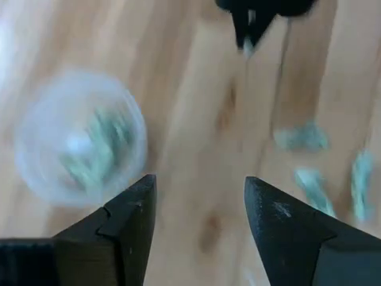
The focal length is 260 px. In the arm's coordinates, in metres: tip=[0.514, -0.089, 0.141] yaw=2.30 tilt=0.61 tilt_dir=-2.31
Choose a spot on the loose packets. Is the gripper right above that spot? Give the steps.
Loose packets: pixel (310, 179)
Spot straight below the gripper: (202, 202)
Offset right in the image ~ 0.097 m
Offset up in the image ~ 0.019 m
Image right, in the arm's axes = (cos(yaw), sin(yaw)) = (cos(2.30), sin(2.30)) = (-0.666, 0.746)
Image up, in the arm's axes = (-sin(yaw), cos(yaw)) = (-0.746, -0.666)
Move = offset right * image right + offset up * image up = 0.097 * (-0.666, 0.746) + 0.019 * (-0.746, -0.666) = (-0.079, 0.060) m
New position = tip + move = (0.514, -0.089) + (-0.079, 0.060) = (0.435, -0.029) m
Length of the move = sqrt((-0.079)**2 + 0.060**2) = 0.099 m
Lined up (within 0.02 m)? 0.099 >= 0.02, so no
